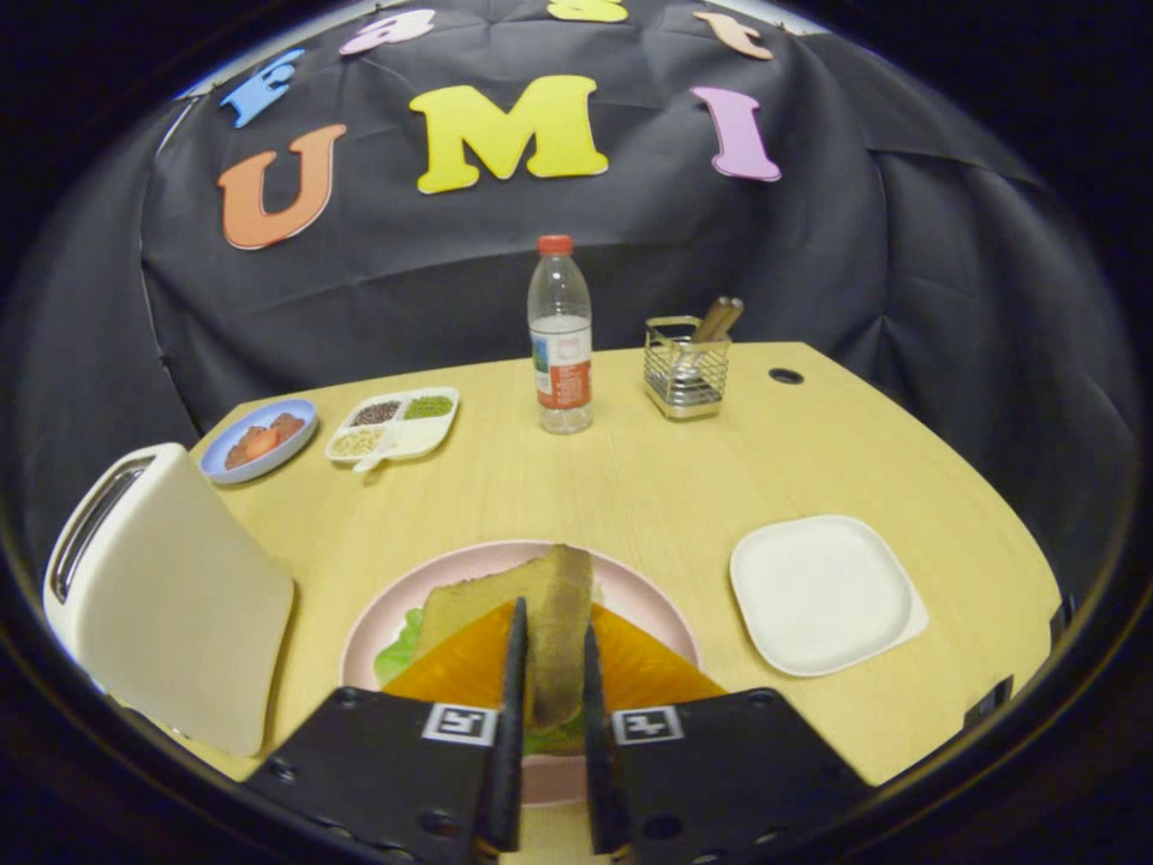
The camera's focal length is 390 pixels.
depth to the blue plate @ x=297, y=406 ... 50.3 cm
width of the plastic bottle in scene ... 5.8 cm
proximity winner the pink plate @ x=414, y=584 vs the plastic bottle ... the pink plate
